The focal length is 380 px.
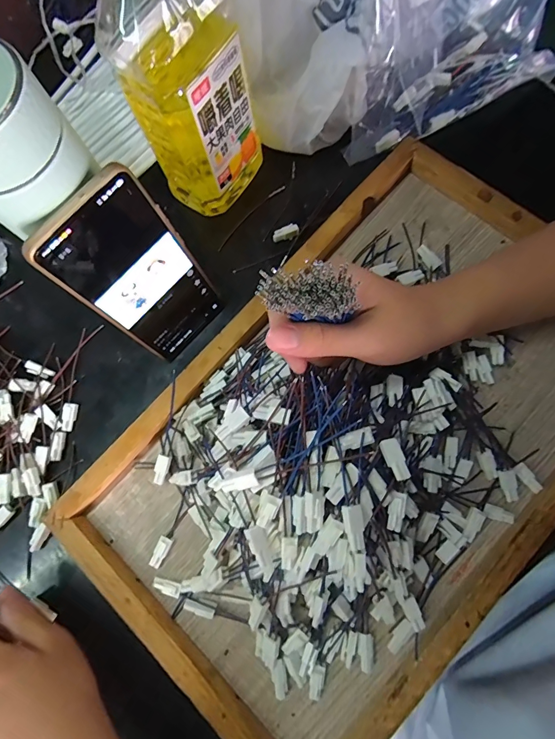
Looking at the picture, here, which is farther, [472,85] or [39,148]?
[472,85]

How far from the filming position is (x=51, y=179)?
0.695 ft

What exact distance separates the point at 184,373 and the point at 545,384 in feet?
1.02

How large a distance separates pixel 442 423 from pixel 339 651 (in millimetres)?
191

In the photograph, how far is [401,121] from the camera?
1.297ft

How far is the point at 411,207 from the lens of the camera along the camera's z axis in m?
0.38

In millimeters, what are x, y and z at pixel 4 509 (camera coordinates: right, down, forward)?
(-245, 126, 344)

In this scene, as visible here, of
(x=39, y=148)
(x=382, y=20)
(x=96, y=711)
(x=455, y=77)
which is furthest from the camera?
(x=455, y=77)

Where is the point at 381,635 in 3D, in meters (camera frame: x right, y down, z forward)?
(0.081, 0.207, 0.299)

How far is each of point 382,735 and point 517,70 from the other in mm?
627

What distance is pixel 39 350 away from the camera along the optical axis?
0.47m

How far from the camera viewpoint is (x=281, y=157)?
403 mm

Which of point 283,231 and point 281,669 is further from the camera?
point 283,231

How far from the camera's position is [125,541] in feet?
1.09

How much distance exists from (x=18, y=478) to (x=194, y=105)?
0.34m

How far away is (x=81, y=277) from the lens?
0.37 metres

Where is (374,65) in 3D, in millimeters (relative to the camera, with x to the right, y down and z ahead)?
(90, -282, 354)

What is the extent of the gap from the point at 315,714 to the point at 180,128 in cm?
45.6

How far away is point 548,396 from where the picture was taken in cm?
32.6

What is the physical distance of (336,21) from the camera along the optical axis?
36.3 centimetres

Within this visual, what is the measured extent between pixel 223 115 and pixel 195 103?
0.04 meters

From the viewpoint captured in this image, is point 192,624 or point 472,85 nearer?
point 192,624

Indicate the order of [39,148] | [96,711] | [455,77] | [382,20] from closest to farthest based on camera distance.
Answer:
[39,148]
[96,711]
[382,20]
[455,77]
